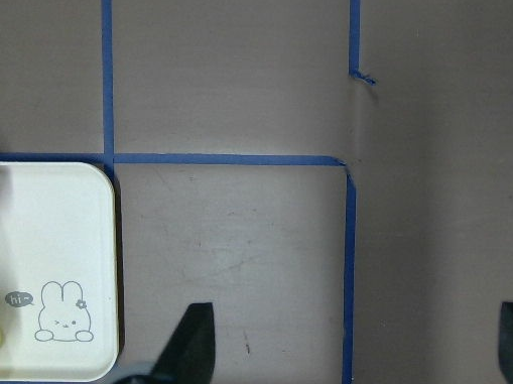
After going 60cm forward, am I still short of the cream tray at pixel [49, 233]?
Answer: No.
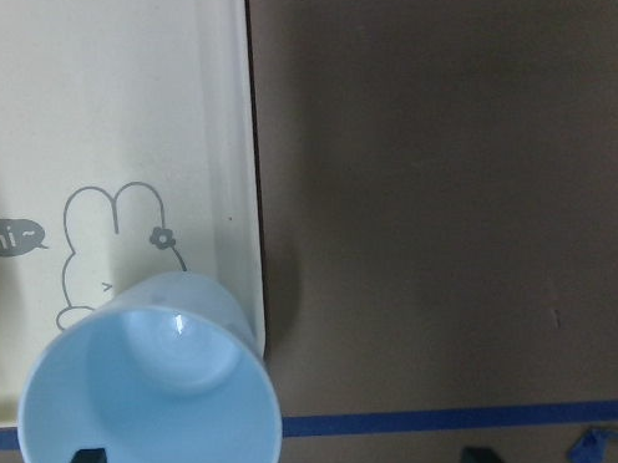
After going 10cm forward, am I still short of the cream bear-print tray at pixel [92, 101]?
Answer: No.
